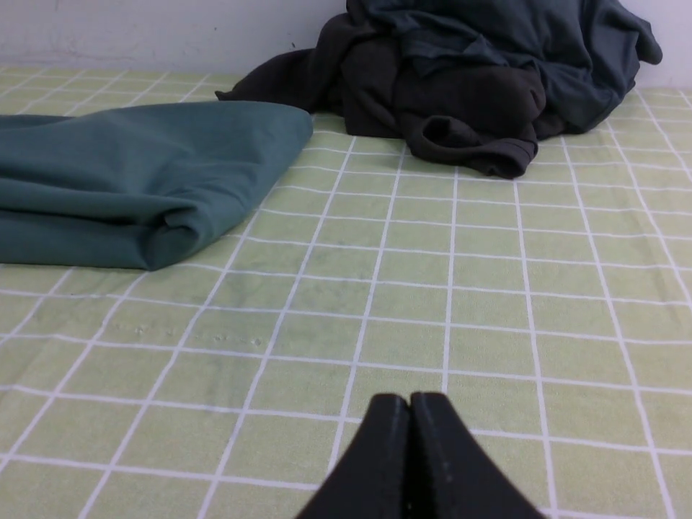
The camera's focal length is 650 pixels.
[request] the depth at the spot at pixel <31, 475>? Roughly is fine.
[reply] 30cm
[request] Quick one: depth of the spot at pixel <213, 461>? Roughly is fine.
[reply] 30cm
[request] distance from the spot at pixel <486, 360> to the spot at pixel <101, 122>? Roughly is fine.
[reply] 36cm
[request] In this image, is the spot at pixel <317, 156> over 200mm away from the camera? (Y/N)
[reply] Y
